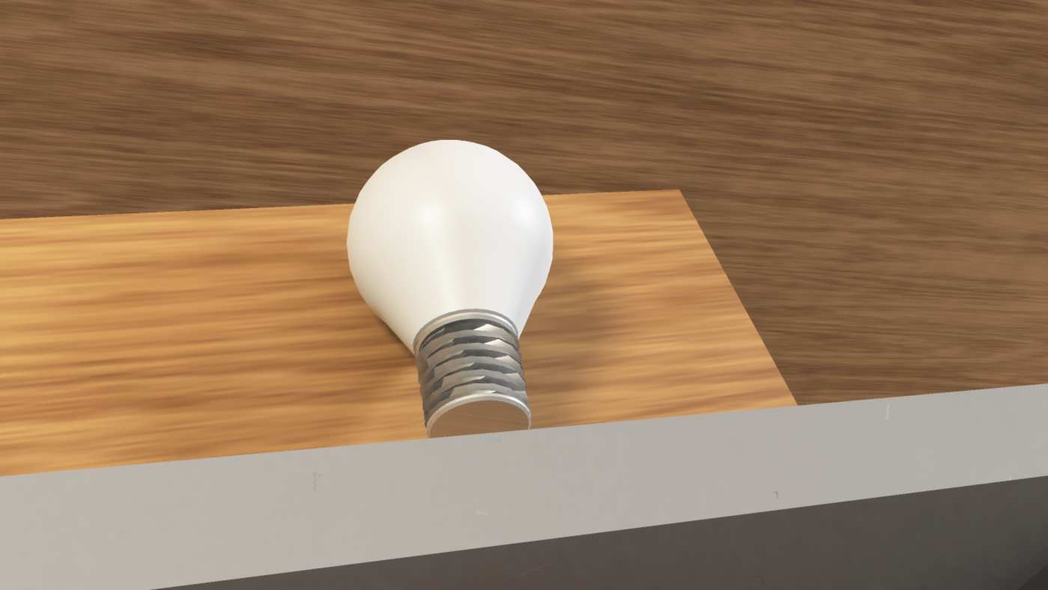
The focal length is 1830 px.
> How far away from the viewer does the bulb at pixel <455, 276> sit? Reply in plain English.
Its depth is about 28.7 cm.
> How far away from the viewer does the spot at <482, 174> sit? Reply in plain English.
Its depth is about 29.3 cm.
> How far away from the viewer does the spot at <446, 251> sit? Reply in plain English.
Its depth is about 28.7 cm.
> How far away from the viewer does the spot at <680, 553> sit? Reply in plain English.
Its depth is about 21.5 cm.
